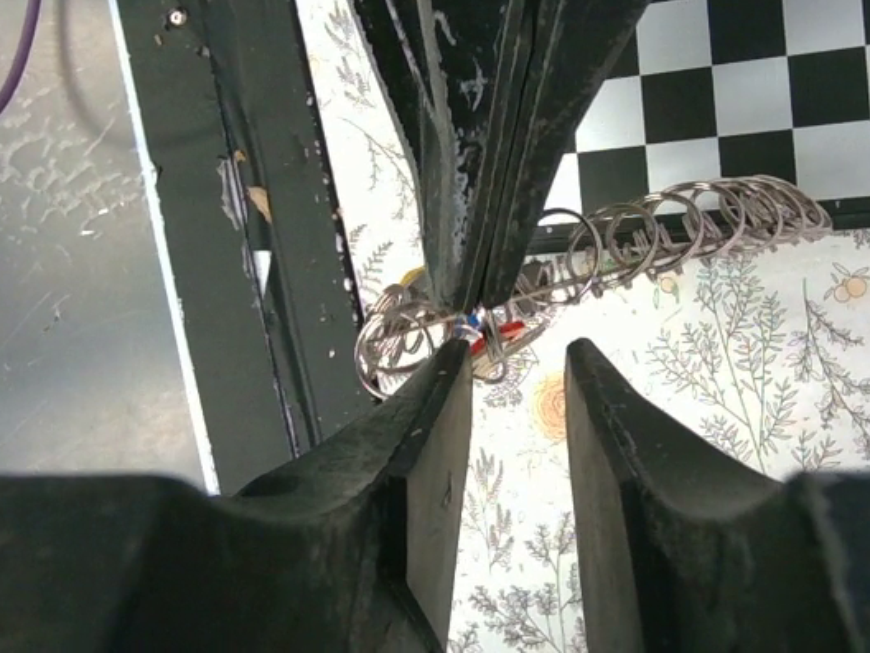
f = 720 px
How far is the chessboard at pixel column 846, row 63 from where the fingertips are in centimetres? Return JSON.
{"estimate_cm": 27.1}
